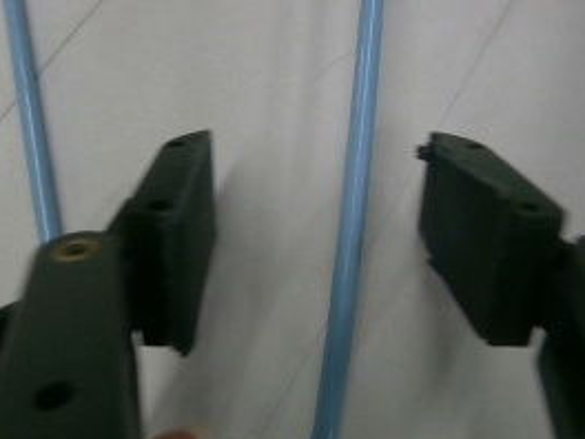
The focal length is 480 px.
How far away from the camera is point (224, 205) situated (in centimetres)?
11.2

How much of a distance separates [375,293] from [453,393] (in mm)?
26

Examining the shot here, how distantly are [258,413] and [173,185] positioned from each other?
0.052 meters

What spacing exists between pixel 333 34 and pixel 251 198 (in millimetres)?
49

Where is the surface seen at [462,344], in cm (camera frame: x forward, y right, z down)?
(10.6, 3.7, 2.7)

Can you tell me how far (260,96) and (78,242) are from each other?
0.061 m

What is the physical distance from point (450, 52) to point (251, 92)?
0.172 ft

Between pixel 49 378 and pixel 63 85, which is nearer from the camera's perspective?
pixel 49 378

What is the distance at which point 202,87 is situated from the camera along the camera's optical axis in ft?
0.392

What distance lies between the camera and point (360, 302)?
0.353 feet

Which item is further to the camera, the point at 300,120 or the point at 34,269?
the point at 300,120

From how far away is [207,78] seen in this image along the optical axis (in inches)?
4.73

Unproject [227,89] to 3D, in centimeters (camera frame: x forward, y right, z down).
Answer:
(12.0, -1.6, -3.2)

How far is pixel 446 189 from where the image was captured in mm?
92

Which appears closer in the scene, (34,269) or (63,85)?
(34,269)

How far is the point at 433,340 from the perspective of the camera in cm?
10.6

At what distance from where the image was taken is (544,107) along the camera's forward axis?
0.394ft

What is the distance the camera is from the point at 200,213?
0.294ft

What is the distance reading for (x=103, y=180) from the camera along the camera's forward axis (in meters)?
0.113

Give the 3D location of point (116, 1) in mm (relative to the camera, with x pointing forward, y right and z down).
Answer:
(125, -46, -58)

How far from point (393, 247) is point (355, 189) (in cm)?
1.6
